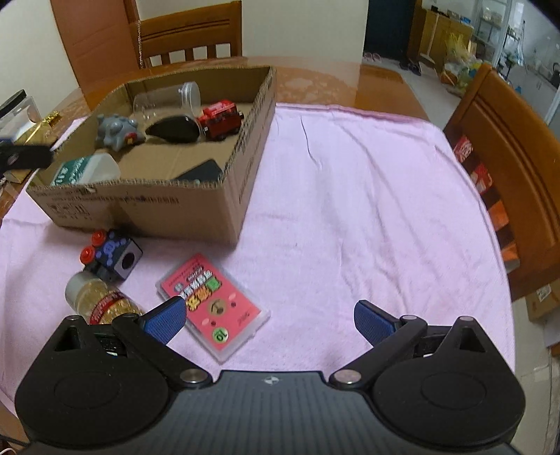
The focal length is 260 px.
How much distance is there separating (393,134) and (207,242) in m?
0.28

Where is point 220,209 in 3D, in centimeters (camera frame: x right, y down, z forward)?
(-3.6, -2.2, 18.5)

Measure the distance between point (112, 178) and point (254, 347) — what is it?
0.24 metres

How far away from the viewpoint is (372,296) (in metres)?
0.20

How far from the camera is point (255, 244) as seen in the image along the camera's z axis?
234 mm

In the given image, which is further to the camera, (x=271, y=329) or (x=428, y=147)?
(x=428, y=147)

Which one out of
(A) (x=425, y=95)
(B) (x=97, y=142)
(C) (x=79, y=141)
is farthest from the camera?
(A) (x=425, y=95)

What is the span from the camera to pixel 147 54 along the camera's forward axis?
65.4 centimetres

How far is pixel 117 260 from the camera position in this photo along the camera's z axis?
200mm

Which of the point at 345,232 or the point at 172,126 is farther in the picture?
the point at 172,126

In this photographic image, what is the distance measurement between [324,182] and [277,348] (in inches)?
6.87

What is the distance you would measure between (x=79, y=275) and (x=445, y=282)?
1.067 ft

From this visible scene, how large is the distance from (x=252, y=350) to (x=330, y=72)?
0.52 m

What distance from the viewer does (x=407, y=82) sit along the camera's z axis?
2.10 m

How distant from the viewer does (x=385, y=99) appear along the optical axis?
14.98 inches

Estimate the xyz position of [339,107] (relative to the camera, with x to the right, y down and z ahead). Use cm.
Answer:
(10.3, -19.9, 34.5)

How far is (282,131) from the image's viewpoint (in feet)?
1.05

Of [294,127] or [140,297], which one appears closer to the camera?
[140,297]

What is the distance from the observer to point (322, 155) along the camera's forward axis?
292mm

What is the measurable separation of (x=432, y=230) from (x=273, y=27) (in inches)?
79.20

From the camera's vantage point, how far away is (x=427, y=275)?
0.667 ft

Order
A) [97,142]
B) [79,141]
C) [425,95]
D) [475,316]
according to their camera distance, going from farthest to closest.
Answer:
[425,95], [97,142], [79,141], [475,316]

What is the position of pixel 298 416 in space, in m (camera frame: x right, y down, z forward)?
(0.006, 0.035, 0.044)
